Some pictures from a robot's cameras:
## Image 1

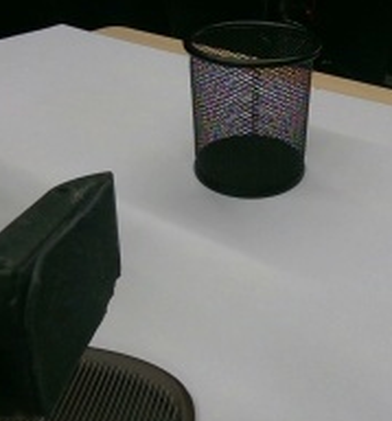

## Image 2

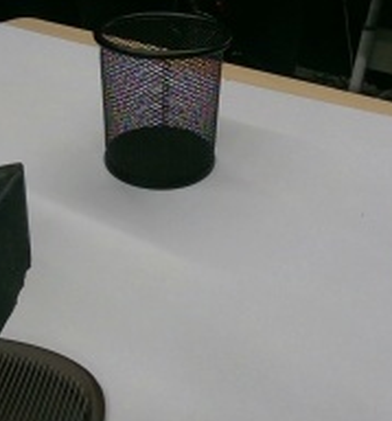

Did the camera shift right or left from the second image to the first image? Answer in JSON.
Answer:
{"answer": "left"}
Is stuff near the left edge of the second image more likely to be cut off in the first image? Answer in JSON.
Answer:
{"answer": "no"}
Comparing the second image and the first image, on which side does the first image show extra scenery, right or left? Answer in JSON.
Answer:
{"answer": "left"}
